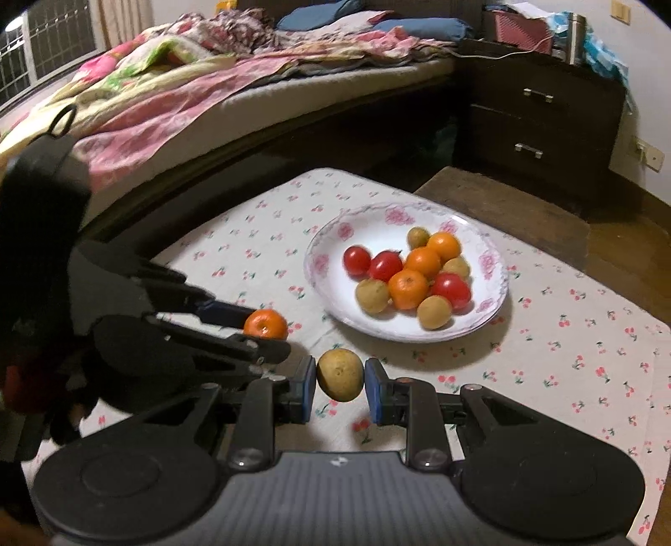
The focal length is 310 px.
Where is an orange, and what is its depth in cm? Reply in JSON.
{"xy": [409, 287], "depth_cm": 24.4}
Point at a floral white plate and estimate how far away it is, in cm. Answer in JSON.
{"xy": [381, 226], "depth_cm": 32.9}
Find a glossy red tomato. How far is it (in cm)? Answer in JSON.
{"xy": [388, 262], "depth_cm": 26.9}
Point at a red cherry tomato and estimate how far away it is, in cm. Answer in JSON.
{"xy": [448, 285], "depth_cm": 24.4}
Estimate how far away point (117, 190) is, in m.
0.273
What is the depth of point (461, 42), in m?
0.674
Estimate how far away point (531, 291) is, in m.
0.270
